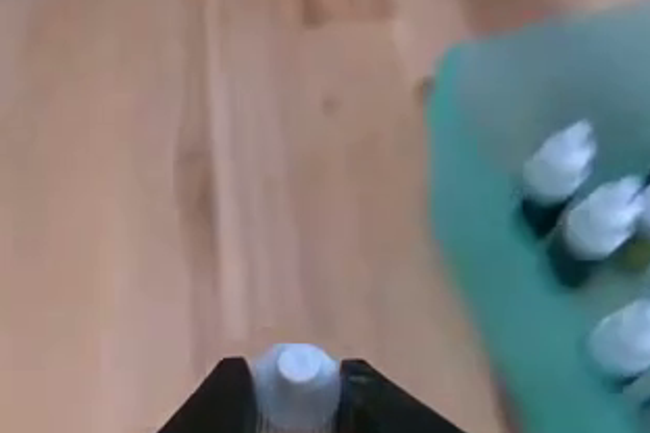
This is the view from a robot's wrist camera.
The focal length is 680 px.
If this photo were mirrored left to right, would the white cap near (559, 167) end up on the right half? no
If you ran np.fliplr on the photo, which side would the white cap near (559, 167) appear on, left or right? left
